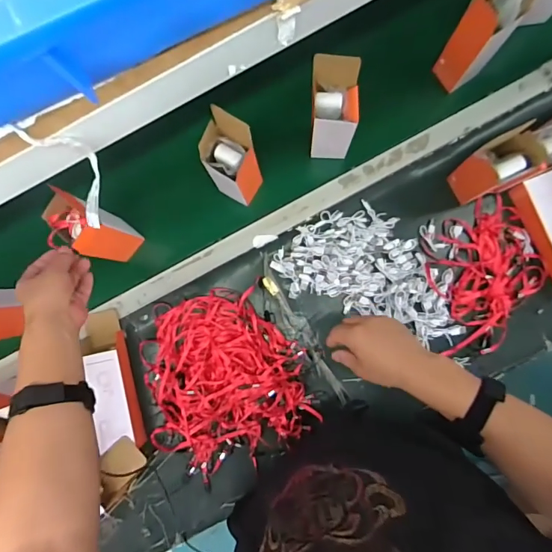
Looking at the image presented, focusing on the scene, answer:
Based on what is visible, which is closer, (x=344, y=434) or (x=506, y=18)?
(x=506, y=18)

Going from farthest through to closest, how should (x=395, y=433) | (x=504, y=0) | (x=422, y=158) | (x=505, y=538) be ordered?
1. (x=422, y=158)
2. (x=395, y=433)
3. (x=504, y=0)
4. (x=505, y=538)

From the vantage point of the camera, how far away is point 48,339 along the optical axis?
1.617ft

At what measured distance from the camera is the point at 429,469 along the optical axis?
66.1 centimetres

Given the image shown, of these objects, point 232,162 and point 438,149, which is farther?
point 438,149

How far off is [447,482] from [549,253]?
415mm

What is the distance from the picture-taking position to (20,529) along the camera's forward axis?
0.373 meters

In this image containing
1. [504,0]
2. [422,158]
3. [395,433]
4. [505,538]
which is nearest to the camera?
[505,538]

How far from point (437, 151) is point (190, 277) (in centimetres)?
51.4

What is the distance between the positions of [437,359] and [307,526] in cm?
24.9

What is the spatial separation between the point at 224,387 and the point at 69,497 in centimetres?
35.3

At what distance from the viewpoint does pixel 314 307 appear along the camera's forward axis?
0.771 m

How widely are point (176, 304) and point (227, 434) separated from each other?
25.3cm

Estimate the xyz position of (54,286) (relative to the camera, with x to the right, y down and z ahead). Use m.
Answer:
(-0.273, 0.013, 0.523)

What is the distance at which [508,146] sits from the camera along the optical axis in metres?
0.604

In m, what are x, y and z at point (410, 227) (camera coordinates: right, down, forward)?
(0.248, -0.090, 0.780)

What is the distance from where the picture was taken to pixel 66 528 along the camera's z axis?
392 mm

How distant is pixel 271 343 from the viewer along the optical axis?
76.1 centimetres

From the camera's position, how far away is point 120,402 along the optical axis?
727mm

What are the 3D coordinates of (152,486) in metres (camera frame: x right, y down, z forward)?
(-0.224, 0.382, 0.767)

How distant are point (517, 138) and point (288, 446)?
0.607 metres

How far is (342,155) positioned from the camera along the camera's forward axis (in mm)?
760

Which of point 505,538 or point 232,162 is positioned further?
point 232,162
